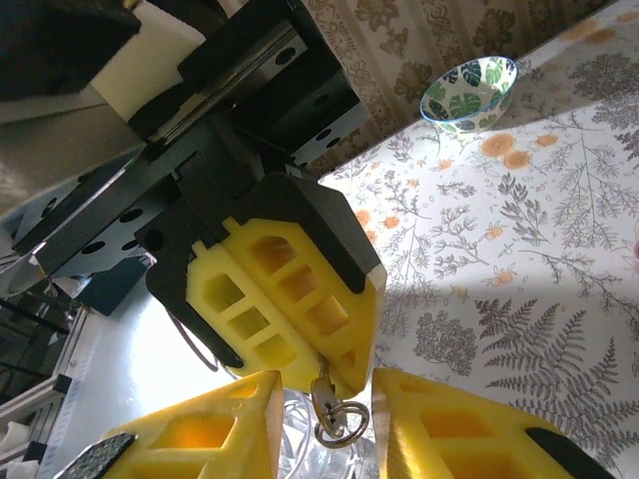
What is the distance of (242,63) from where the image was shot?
98mm

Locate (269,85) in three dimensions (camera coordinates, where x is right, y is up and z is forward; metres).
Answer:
(-0.015, 0.044, 0.111)

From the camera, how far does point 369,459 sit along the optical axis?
0.326 metres

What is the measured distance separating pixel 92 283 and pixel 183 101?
29.91 inches

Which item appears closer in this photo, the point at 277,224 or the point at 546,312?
the point at 277,224

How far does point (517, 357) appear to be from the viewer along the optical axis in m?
0.327

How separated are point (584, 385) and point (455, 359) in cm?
9.9

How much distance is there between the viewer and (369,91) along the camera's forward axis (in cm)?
65.3

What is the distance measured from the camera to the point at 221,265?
103 millimetres

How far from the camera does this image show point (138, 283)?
0.791 metres

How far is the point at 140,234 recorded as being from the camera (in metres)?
0.106

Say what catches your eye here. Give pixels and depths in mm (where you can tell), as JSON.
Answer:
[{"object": "key", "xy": [321, 385], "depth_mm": 105}, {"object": "round ring", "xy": [340, 420]}]

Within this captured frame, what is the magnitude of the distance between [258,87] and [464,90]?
0.516 m

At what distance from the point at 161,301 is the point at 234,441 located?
0.057m

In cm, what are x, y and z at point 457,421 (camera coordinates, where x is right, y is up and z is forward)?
(2.5, -3.4, 7.2)

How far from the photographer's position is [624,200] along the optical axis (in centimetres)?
35.8

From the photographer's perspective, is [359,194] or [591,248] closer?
[591,248]

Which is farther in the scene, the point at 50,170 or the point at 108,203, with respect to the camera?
the point at 108,203
